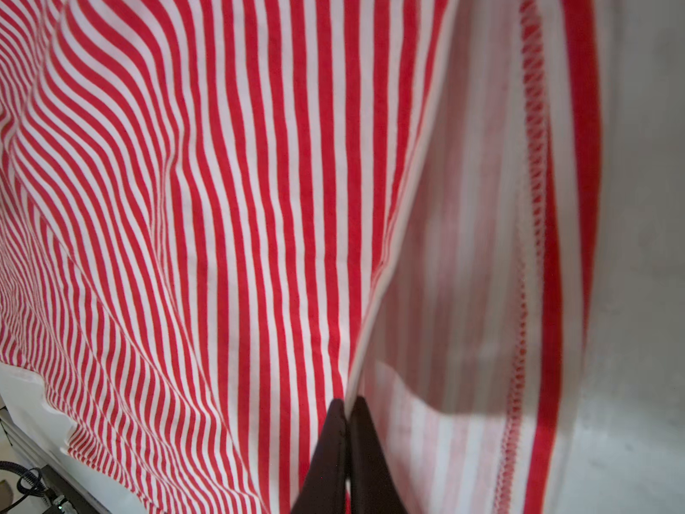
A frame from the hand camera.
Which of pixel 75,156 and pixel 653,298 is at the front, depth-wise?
Pixel 653,298
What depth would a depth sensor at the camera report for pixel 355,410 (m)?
Around 0.084 m
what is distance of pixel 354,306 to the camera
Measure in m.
Around 0.108 m
